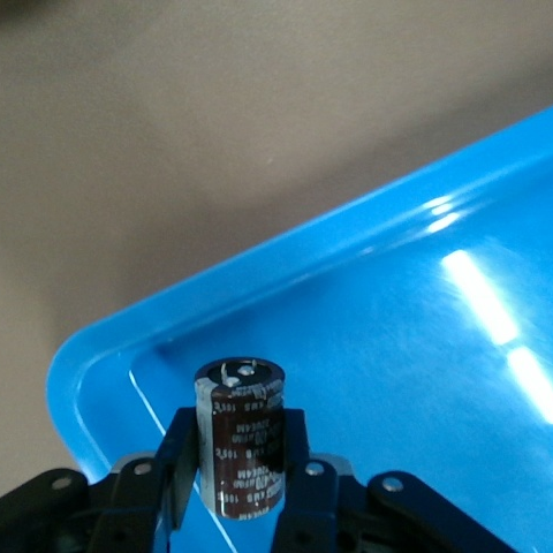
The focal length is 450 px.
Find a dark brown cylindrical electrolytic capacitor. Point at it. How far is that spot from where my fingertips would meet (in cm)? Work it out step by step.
Where the fingertips would meet: pixel (239, 450), depth ~ 16.4 cm
Dark brown cylindrical electrolytic capacitor: pixel (239, 391), depth ~ 13.8 cm
Forward = object depth - fingertip depth = 13.8 - 16.4 = -2.6 cm
Right of the fingertips ~ 0.2 cm
Down from the fingertips ~ -2.8 cm
Distance = sqrt(forward**2 + right**2 + down**2) = sqrt((-2.6)**2 + 0.2**2 + (-2.8)**2) = 3.8 cm
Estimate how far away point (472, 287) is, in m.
0.17
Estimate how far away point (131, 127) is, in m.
0.18
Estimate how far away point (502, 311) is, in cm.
17.7
